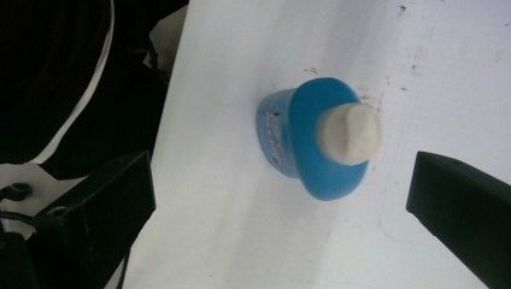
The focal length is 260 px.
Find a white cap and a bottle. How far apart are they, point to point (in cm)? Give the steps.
White cap: at (348, 127), depth ≈ 12.9 cm
Bottle: at (318, 128), depth ≈ 14.6 cm
Difference in the image plane ≈ 1.1 cm
Depth difference = 14.6 - 12.9 = 1.7 cm
Total distance = sqrt(difference in the image plane^2 + depth difference^2) = sqrt(1.1^2 + 1.7^2) = 2.0 cm
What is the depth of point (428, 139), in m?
0.35
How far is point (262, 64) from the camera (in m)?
0.32
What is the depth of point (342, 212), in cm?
34.2
